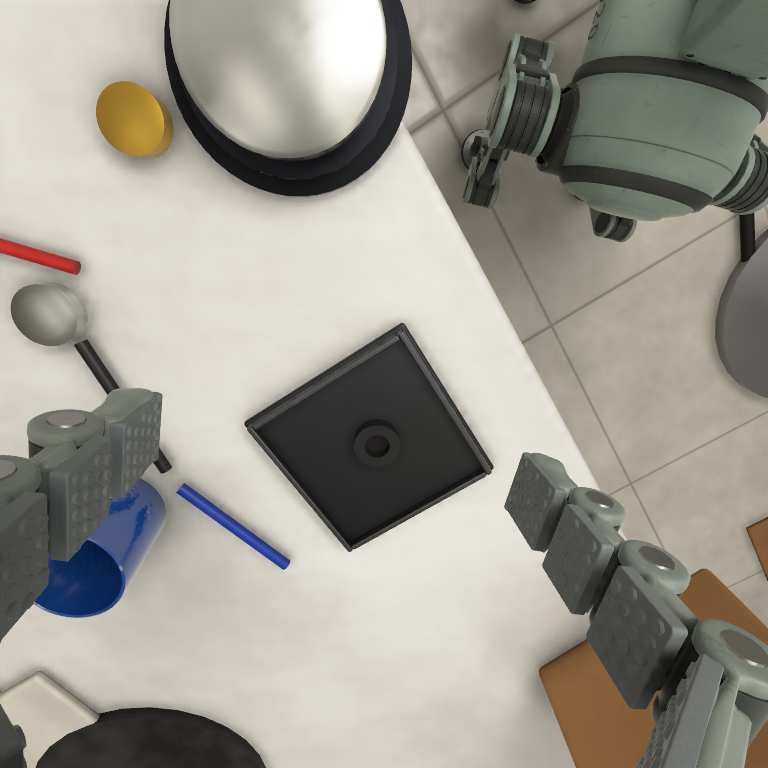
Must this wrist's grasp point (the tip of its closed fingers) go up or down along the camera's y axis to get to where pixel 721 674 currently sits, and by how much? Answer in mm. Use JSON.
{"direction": "down", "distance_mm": 27}

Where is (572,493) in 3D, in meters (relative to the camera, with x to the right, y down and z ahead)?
(0.055, 0.032, 0.130)

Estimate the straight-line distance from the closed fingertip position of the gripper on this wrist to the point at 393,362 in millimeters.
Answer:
271

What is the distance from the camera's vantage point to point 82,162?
0.35 metres

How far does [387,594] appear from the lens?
0.52 m

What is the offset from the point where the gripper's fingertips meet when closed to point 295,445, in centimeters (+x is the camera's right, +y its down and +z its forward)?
(-7.4, 3.7, 29.0)

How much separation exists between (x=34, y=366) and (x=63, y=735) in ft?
1.55

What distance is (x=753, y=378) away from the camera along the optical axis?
1275 millimetres

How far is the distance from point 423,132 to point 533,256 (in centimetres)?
40.6

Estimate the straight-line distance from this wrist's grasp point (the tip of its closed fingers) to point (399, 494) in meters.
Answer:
0.33

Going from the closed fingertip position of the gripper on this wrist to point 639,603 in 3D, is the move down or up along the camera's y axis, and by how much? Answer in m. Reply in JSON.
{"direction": "down", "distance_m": 0.023}

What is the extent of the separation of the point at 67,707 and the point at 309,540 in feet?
1.21

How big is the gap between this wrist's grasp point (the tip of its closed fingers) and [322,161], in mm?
276

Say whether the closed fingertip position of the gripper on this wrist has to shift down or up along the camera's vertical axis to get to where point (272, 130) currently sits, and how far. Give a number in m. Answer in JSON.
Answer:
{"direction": "up", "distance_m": 0.193}

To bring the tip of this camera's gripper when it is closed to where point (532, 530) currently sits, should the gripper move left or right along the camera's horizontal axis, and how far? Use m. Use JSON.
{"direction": "right", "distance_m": 0.058}

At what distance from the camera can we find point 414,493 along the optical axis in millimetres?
463

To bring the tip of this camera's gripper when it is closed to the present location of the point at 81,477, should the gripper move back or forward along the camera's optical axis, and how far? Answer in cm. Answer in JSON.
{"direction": "back", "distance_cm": 5.3}

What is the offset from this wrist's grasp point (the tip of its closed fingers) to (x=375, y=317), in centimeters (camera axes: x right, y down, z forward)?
(0.4, -8.3, 26.0)

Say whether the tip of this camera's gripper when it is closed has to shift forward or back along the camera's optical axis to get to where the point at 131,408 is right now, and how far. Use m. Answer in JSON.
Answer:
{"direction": "back", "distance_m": 0.027}

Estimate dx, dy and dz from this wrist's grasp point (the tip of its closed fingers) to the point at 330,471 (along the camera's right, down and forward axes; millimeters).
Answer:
(-41, 64, 302)
